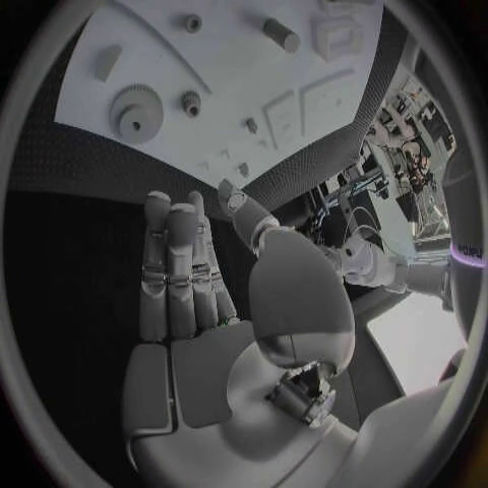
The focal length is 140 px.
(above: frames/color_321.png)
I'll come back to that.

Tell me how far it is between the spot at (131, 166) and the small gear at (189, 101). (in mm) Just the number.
121
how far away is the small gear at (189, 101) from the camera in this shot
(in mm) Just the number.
114
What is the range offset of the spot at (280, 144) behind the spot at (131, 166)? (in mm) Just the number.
90
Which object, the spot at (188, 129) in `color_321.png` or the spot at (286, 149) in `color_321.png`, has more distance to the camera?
spot at (286, 149) in `color_321.png`
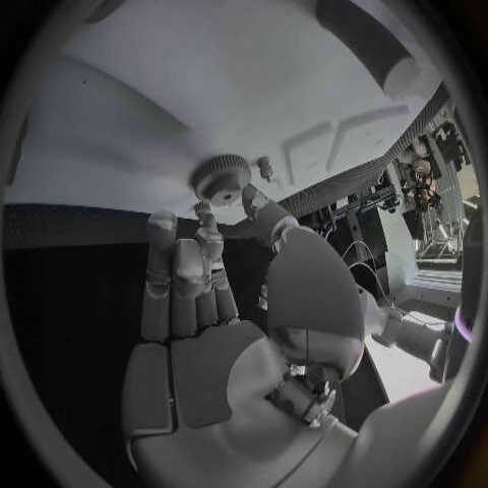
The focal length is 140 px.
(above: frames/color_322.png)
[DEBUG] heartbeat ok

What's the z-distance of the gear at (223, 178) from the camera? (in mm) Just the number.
116
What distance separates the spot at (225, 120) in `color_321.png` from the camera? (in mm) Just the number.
167
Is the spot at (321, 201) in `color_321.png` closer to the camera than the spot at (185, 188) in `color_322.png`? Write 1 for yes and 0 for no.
0
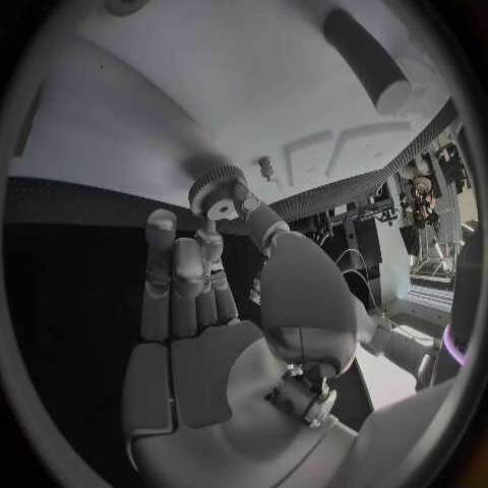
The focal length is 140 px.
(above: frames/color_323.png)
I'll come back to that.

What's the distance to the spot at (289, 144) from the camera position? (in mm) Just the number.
118
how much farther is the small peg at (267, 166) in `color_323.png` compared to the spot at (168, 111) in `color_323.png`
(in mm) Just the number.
72
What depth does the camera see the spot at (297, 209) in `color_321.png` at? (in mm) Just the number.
1312
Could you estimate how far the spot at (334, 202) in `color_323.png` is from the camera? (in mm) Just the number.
444
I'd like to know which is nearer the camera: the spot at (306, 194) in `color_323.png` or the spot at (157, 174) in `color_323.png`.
spot at (157, 174) in `color_323.png`
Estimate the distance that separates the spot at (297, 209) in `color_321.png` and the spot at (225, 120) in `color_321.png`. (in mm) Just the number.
1304
